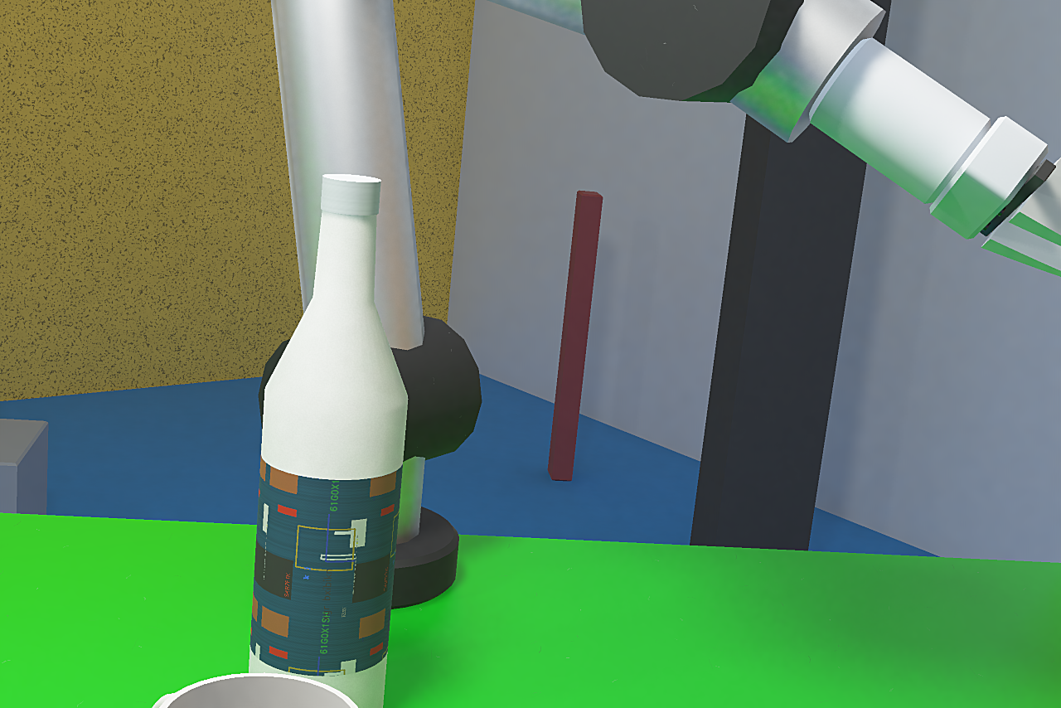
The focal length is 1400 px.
The camera sees the bottle located at (331, 470) at a depth of 0.72 meters.
Along the camera's viewing axis, the spot at (378, 158) is 0.92 meters out.
In the comparison between the spot at (254, 470) and the spot at (395, 586), the closer to the camera is the spot at (395, 586).
From the lens, the spot at (675, 172) is about 3.63 meters away.
The spot at (419, 350) appears at a camera distance of 0.94 meters.
